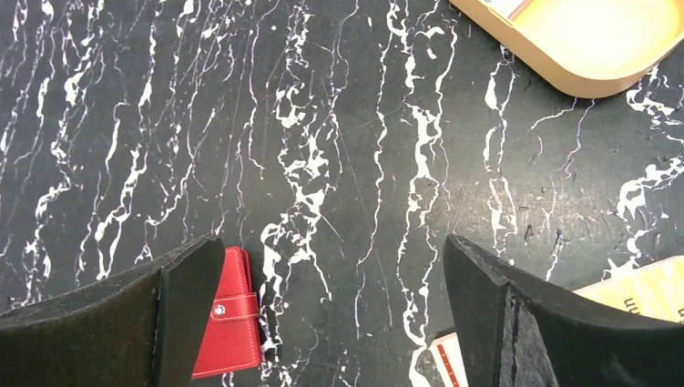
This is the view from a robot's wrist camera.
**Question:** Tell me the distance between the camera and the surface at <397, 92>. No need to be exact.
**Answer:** 35 cm

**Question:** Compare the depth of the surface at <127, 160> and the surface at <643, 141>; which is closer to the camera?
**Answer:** The surface at <643, 141>

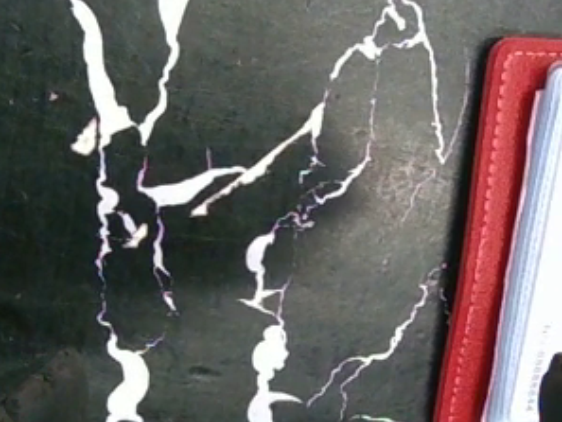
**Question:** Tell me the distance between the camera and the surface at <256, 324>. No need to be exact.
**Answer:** 19 cm

